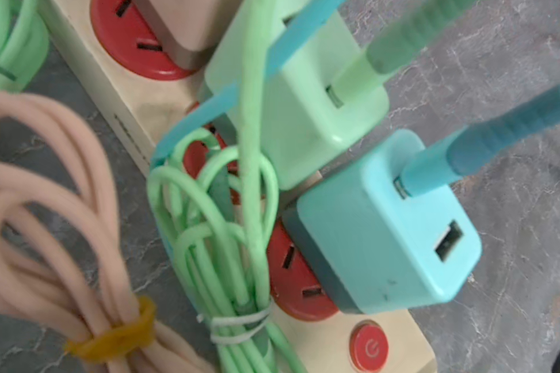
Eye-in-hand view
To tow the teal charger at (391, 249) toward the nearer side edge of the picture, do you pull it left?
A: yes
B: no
B: no

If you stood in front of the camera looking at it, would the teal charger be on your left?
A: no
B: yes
B: yes

